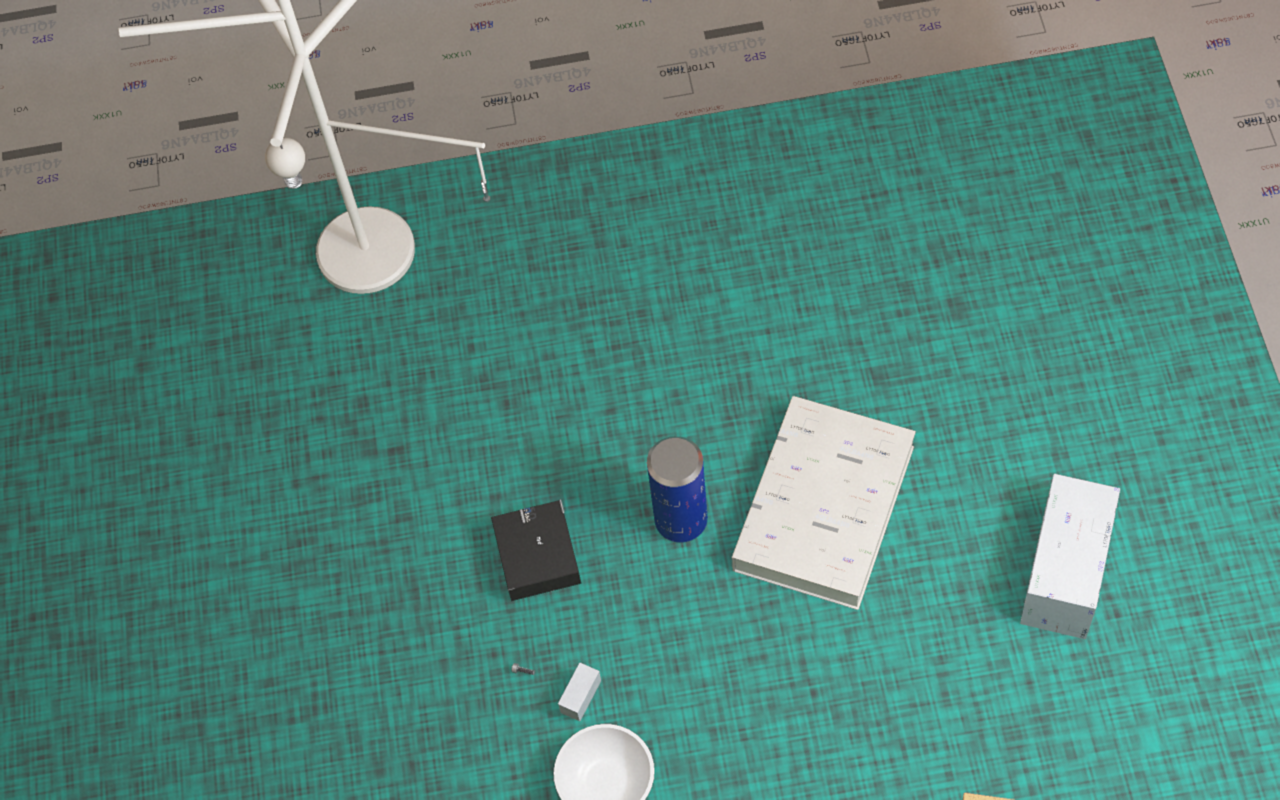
1. Is the separation between the can seen at <677, 489> and the camera under 0.8 meters? (Y/N)
N.
2. From the viewpoint of this shot, is pixel <234, 662> under 1.1 meters away? (Y/N)
N.
3. Give me the direct distance from pixel <617, 798> to the bowl seen at <604, 765>. (Unit: m) Number only.
0.03
4. How far away does the book seen at <824, 502> sit from the point where this was shot, in m? Number only.
2.04
5. Camera distance of pixel <365, 292>, in m? Number only.
2.23
6. Distance of the bowl seen at <604, 765> from the lens, in m? Number only.
1.96
7. Tell me the distance between the camera and the block seen at <579, 692>. (Unit: m) Number only.
1.97
8. Estimate depth: pixel <694, 184>. (Unit: m) Number only.
2.27
